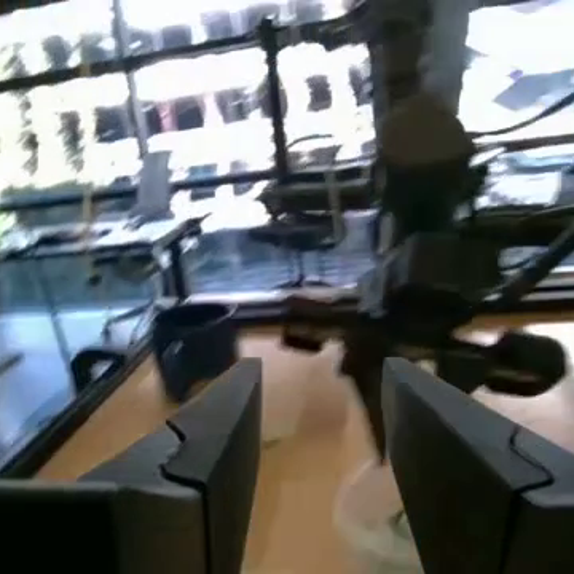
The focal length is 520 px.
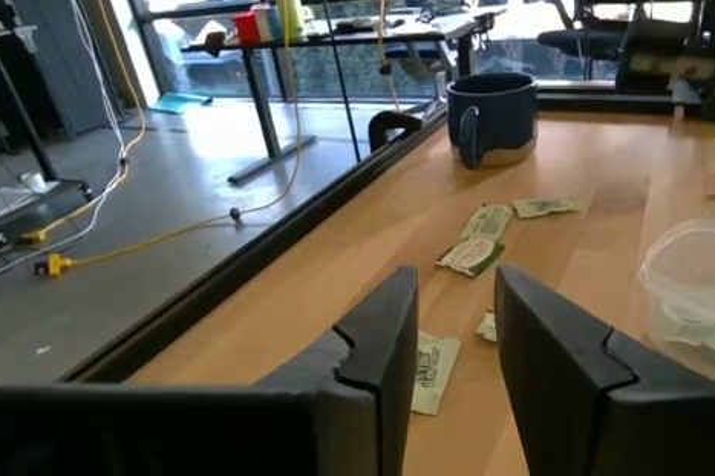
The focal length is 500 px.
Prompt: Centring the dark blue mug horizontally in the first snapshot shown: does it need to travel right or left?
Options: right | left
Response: right

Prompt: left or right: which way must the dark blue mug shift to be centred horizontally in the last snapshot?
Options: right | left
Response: left

